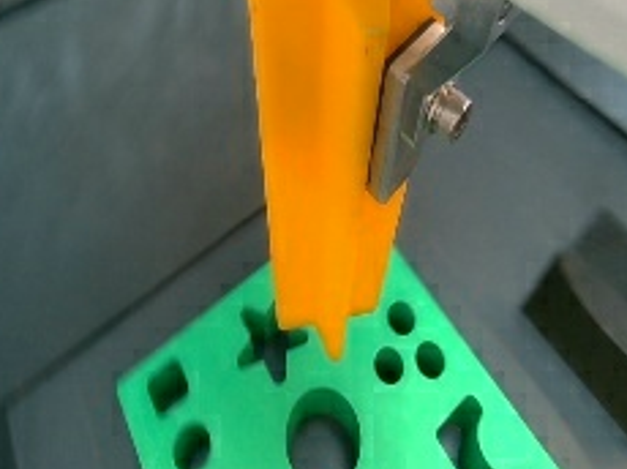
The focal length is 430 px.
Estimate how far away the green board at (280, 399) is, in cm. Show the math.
Physical size ≈ 27.7 cm
Edge pixels: (121, 399), (505, 399)
Apparent size = 505 − 121 = 384 px
Distance from the camera = focal length × physical size / apparent size = 430 × 27.7 / 384 = 31.0 cm
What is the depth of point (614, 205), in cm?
43.7
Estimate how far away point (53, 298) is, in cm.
36.2
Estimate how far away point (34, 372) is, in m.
0.361
